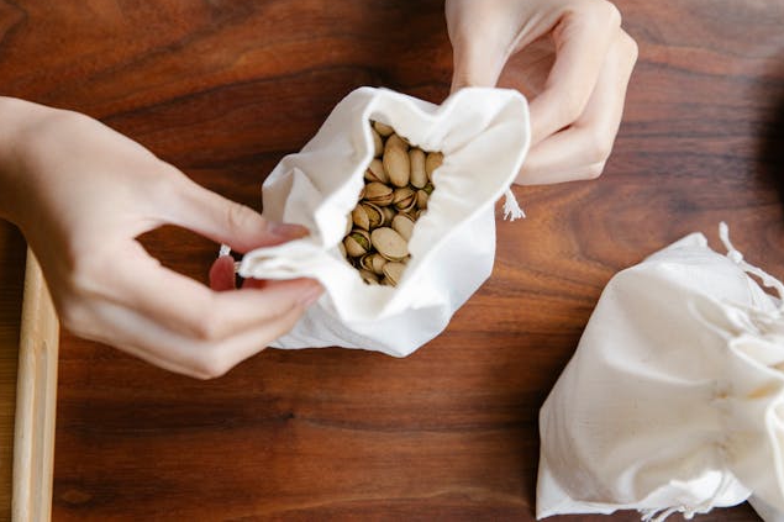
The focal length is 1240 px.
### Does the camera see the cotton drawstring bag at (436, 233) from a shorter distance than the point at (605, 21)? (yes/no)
Yes.

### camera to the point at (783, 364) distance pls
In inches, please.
18.7in.

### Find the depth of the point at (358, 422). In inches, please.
22.7in.

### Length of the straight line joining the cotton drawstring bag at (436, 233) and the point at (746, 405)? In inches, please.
5.2in.

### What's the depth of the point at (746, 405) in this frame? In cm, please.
46.6cm.

